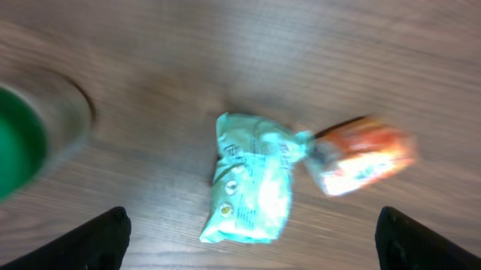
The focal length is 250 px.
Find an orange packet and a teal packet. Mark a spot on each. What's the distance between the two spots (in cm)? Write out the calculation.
Orange packet: pixel (361, 153), depth ≈ 19.8 cm
Teal packet: pixel (255, 184), depth ≈ 19.1 cm
Gap in the image plane ≈ 8.9 cm
Depth gap = 19.8 − 19.1 = 0.7 cm
Total distance = √(gap in the image plane² + depth gap²) = √(8.9² + 0.7²) = 8.9 cm
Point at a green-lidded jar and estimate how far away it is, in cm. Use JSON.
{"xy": [19, 139], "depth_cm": 12.8}
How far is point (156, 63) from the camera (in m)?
0.202
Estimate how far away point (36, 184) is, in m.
0.222
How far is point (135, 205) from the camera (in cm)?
23.9
